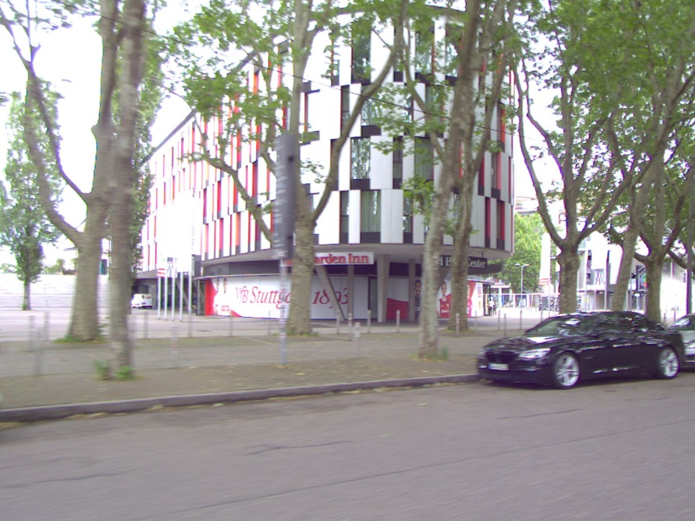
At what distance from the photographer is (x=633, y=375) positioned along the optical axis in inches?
464

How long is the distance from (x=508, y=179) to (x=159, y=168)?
39.7 m

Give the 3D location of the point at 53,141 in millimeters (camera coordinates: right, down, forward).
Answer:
(-8119, -3146, 15327)

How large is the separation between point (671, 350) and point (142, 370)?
11.3 metres

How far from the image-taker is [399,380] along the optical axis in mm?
11123

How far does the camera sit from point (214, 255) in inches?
1828

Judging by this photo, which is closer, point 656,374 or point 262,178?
point 656,374

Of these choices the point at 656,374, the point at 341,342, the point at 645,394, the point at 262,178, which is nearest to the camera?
the point at 645,394

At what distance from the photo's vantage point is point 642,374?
12.1m

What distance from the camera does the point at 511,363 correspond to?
423 inches

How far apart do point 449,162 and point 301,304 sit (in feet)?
27.0

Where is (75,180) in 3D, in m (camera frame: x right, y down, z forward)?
(-7.82, -2.21, 15.91)

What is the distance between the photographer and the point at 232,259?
4634cm

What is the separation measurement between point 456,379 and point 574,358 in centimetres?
228

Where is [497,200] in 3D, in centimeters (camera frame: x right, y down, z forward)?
(969, -375, 3689)

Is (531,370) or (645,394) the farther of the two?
(531,370)

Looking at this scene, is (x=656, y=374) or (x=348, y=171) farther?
(x=348, y=171)

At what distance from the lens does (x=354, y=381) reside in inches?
414

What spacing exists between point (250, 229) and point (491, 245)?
16.2 metres

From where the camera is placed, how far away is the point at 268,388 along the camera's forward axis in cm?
963

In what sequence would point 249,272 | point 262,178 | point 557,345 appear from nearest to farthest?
1. point 557,345
2. point 262,178
3. point 249,272

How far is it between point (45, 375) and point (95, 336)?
666 centimetres

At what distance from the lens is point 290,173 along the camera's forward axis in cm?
1253
